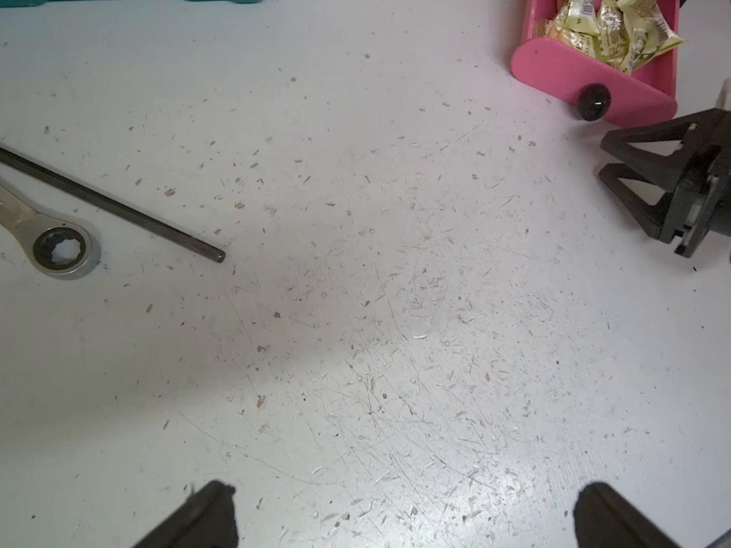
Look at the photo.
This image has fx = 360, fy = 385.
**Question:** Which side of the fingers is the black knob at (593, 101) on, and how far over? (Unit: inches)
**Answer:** Right 7 in

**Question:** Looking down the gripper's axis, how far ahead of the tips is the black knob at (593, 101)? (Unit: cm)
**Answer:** Approximately 33 cm

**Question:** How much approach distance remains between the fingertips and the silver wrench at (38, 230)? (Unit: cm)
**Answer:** Approximately 15 cm

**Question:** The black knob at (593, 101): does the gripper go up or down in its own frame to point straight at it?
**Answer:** Up

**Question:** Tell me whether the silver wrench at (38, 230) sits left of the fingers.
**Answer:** Yes

